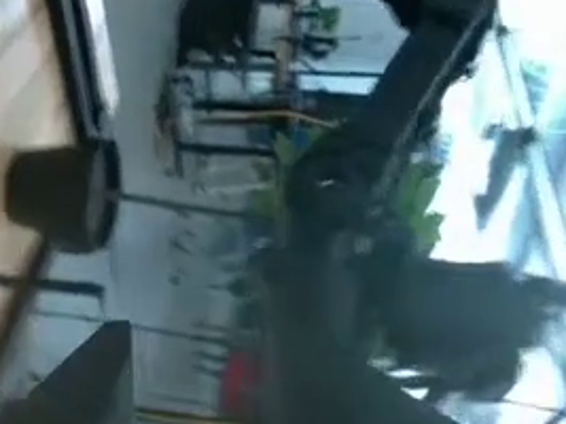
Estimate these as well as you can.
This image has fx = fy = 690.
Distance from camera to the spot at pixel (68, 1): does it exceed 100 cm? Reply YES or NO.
NO
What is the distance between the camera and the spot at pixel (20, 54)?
The camera is 68.2 cm from the spot at pixel (20, 54).
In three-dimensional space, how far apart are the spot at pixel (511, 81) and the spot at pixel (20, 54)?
Just about 445.2 cm.
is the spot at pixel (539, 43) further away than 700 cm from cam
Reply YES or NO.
NO
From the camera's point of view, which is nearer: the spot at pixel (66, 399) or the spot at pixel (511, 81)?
The spot at pixel (66, 399) is closest.
